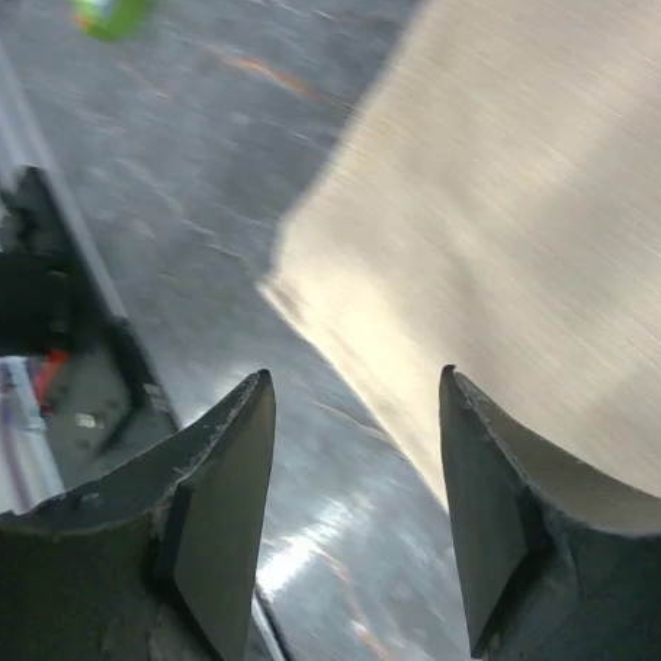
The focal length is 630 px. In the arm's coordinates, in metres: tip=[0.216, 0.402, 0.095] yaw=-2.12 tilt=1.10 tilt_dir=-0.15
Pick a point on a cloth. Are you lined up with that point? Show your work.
Cloth: pixel (637, 214)
Where the gripper would land, going straight down: (503, 378)
Offset right in the image: about 0.045 m
Offset up in the image: about 0.050 m
Image right, in the arm's axes = (cos(yaw), sin(yaw)) = (cos(-2.12), sin(-2.12)) = (-0.522, -0.853)
Image up, in the arm's axes = (-sin(yaw), cos(yaw)) = (0.853, -0.522)
Move = offset right * image right + offset up * image up = 0.045 * (-0.522, -0.853) + 0.050 * (0.853, -0.522) = (0.019, -0.064) m
Goal = tip + move = (0.216, 0.402) + (0.019, -0.064) = (0.235, 0.338) m
Distance to move = sqrt(0.019^2 + (-0.064)^2) = 0.067 m
Lined up (within 0.02 m)? 0.067 >= 0.02, so no
